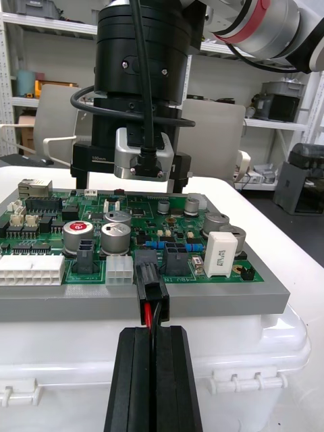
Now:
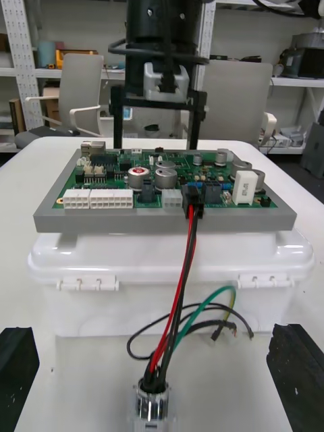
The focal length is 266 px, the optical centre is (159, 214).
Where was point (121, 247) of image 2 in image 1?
[45, 338]
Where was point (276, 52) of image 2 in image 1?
[248, 96]
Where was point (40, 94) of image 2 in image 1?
[16, 122]
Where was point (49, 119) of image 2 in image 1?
[23, 148]
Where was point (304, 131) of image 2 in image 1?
[275, 169]
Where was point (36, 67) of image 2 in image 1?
[13, 95]
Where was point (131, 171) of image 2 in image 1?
[67, 227]
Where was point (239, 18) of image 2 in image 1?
[214, 64]
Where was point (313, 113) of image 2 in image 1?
[283, 152]
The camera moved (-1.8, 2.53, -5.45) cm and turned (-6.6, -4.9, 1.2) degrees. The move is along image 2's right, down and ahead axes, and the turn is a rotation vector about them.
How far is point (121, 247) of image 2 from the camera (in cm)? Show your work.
Same point in image 1: (45, 338)
Lens distortion: small
Without the rotation = (45, 338) rotated by (6.6, 4.9, -1.2) degrees = (77, 301)
Disparity in y = 301 - 247 = 54 px
Pixels from centre = 301 - 214 = 87 px
Depth = (focal length · move down - pixels from centre · move ahead) / disparity = (266 · 2.53 - 87 · (-5.45)) / 54 = (672.98 - (-474.15)) / 54 = 1147.13 / 54 = 21.2 cm
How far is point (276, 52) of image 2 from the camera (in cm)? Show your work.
Same point in image 1: (248, 96)
Lens distortion: too large to triangulate
Estimated depth ≈ 265.1 cm
